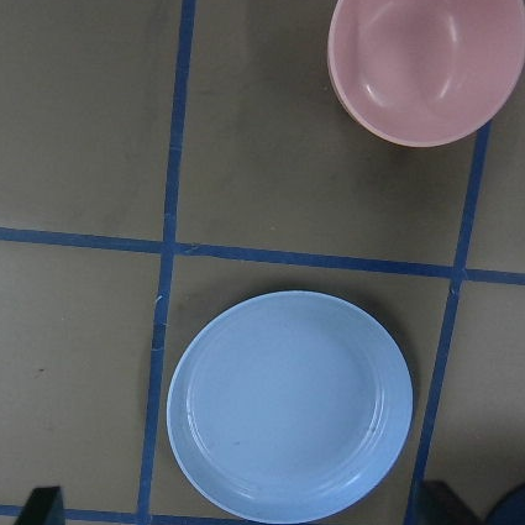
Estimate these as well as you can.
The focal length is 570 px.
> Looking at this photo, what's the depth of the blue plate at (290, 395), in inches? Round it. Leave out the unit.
19
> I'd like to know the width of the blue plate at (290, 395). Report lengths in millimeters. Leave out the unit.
201
